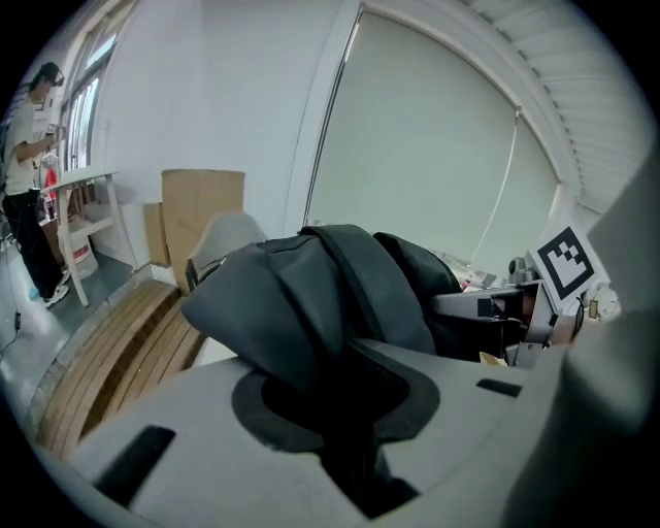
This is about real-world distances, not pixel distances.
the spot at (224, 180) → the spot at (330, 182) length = 67.0 cm.
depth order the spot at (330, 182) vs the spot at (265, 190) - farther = The spot at (330, 182).
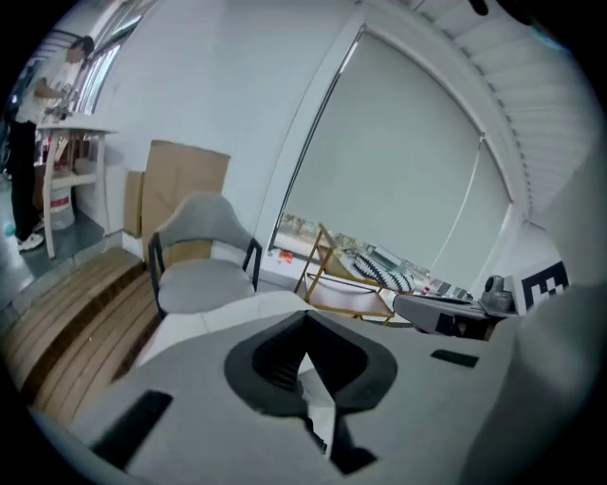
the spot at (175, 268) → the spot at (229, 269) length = 29.3 cm.
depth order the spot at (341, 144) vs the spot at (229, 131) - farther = The spot at (341, 144).
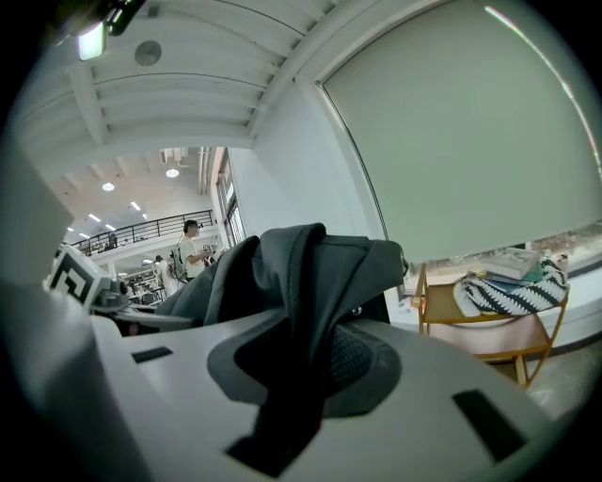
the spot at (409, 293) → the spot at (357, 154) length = 121.0 cm.
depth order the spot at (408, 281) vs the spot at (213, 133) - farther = The spot at (213, 133).
